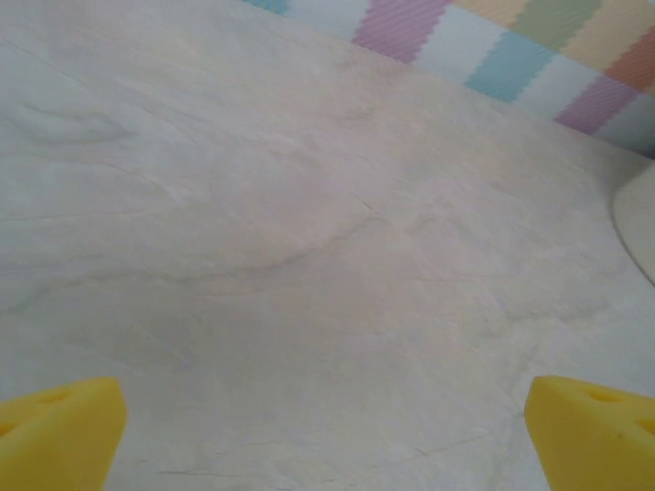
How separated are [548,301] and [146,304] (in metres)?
0.345

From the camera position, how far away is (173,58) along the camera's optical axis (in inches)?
13.71

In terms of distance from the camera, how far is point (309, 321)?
0.872ft

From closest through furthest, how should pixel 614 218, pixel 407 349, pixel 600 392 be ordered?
pixel 600 392
pixel 407 349
pixel 614 218

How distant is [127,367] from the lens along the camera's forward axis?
21.0 centimetres

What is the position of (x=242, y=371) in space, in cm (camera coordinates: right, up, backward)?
(-4.6, -7.2, -23.2)

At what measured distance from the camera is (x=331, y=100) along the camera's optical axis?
40.6cm

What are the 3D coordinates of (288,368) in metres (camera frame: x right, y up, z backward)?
(-0.020, -0.074, -0.244)

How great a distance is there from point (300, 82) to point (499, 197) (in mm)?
244

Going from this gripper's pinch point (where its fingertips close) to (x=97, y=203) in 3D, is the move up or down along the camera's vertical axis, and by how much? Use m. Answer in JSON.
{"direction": "up", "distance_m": 0.063}

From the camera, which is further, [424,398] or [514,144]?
[514,144]

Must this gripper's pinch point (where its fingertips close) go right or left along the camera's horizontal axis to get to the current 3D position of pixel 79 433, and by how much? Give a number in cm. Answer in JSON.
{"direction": "left", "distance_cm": 4.8}

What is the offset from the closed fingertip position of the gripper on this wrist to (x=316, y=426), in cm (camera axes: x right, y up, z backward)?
(-0.4, -6.9, -14.0)

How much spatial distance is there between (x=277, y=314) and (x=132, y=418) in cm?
9.9

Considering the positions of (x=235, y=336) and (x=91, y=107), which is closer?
(x=235, y=336)

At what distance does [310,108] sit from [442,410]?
11.21 inches

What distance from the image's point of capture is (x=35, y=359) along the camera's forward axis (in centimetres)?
19.6

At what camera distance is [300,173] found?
1.098ft

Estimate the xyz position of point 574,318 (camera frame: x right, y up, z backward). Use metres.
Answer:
(0.239, -0.068, -0.376)

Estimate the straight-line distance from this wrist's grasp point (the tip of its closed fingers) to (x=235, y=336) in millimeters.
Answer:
159

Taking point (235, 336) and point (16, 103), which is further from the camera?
point (16, 103)

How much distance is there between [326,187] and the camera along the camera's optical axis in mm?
339

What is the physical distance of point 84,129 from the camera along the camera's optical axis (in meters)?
0.276

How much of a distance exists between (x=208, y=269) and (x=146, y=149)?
0.341 ft

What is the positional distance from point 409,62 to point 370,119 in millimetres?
168

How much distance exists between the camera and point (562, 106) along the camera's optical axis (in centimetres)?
59.7

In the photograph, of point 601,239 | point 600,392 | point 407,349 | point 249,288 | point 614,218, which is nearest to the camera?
point 600,392
